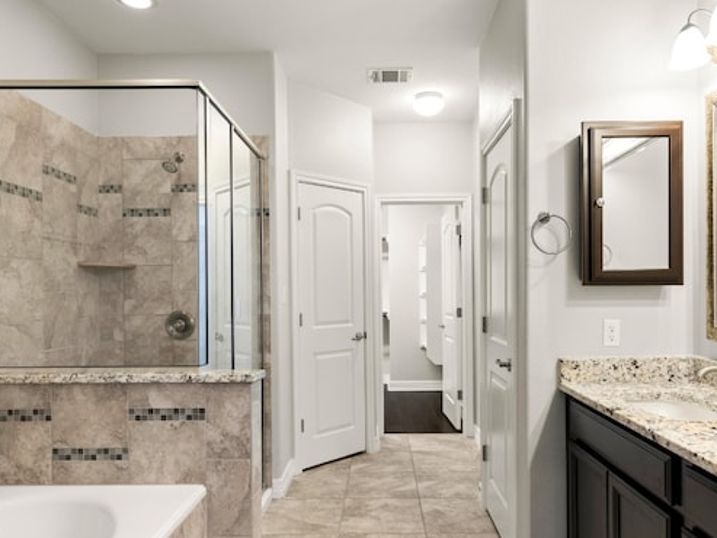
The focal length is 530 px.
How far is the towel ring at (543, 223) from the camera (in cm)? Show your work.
Edges: (548, 211), (548, 256)
Actual span ~ 18.2 cm
Apparent span = 256 - 211 = 45 px
Depth = focal length * actual span / apparent span = 530 * 18.2 / 45 = 214.4 cm
